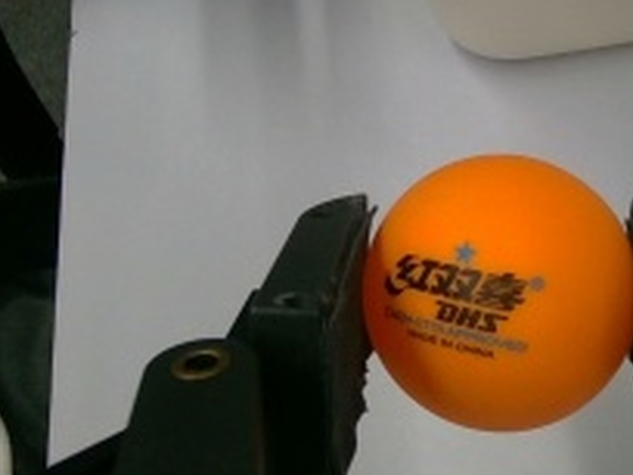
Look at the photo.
Between the point at (330, 29) and the point at (578, 370), the one more in the foreground is the point at (578, 370).
Comparing the point at (1, 470) and the point at (594, 352), the smaller distance from the camera belongs to the point at (594, 352).
Comparing the point at (488, 190) with the point at (290, 156), the object at greater depth is the point at (290, 156).
Straight-line distance, the point at (578, 370) to the point at (150, 293): 0.207 m.
The distance between the lens and the point at (150, 293) is 0.259 m.
The point at (488, 190) and the point at (290, 156) are 0.194 m apart.
